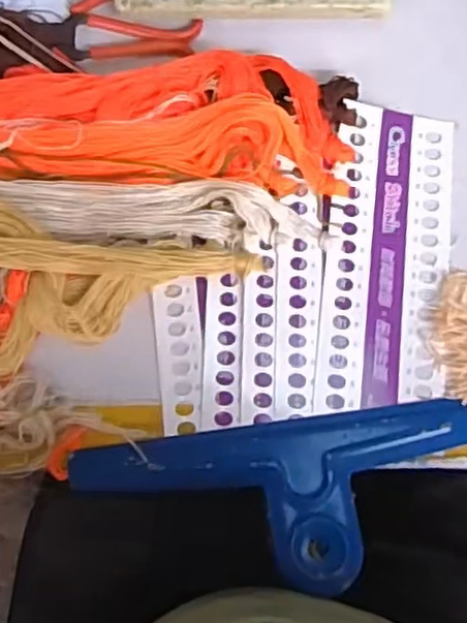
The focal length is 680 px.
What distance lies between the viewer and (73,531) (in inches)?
22.27

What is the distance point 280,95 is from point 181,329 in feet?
0.59

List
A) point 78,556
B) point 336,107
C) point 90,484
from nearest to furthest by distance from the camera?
point 90,484, point 336,107, point 78,556

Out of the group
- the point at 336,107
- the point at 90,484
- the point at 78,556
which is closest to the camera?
the point at 90,484

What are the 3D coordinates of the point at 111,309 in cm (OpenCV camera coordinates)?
(-8.2, -0.1, 45.4)

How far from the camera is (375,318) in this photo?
18.38 inches

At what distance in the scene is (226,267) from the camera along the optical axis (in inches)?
18.00

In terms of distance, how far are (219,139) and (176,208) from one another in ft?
0.18

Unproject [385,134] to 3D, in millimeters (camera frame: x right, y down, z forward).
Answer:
(110, -128, 498)

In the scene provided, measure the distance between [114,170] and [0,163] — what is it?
80 millimetres

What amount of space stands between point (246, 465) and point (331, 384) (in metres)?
0.08

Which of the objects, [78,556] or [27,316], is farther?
[78,556]

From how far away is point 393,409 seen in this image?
447mm

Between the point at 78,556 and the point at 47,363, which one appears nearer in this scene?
the point at 47,363

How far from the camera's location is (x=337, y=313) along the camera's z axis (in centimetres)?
46.6

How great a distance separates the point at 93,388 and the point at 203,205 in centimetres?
14.4

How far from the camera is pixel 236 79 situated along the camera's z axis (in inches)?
18.19

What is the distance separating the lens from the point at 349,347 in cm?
46.1

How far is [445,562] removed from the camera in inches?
21.70

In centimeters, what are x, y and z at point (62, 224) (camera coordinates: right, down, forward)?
(-11.8, -6.0, 46.8)

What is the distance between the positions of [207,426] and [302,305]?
0.339 feet

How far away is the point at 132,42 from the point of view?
1.695ft

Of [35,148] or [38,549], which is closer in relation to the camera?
[35,148]
